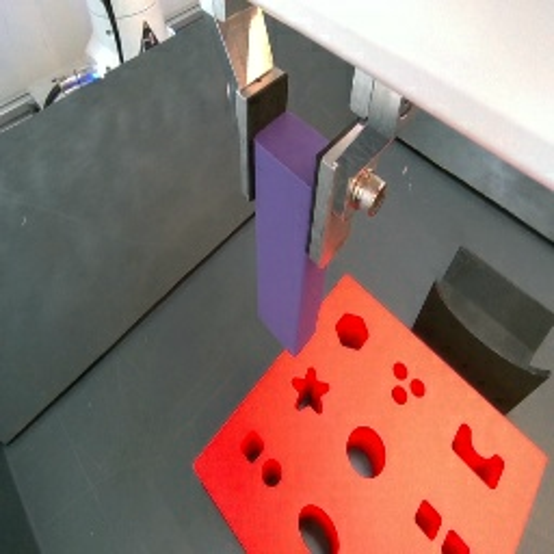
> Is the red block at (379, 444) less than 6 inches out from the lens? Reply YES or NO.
NO
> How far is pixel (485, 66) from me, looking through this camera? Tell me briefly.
Pixel (485, 66) is at a depth of 2.4 inches.
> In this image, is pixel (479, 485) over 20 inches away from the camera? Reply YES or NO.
NO
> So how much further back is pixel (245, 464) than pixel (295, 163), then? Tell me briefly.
From the camera, pixel (245, 464) is more distant than pixel (295, 163) by 6.7 inches.
